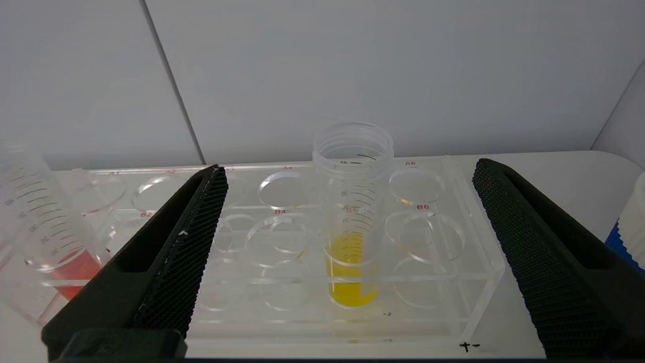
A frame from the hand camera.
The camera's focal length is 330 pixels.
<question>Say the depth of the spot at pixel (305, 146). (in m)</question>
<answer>0.327 meters.</answer>
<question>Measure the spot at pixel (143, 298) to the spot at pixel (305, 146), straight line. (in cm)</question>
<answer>26.5 centimeters.</answer>
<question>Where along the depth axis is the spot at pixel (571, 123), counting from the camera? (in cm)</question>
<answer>31.2 centimeters.</answer>
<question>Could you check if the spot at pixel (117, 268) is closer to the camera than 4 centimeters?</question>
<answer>No.</answer>
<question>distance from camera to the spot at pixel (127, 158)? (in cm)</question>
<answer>33.6 centimeters.</answer>
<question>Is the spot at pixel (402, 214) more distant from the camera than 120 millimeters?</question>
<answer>Yes.</answer>
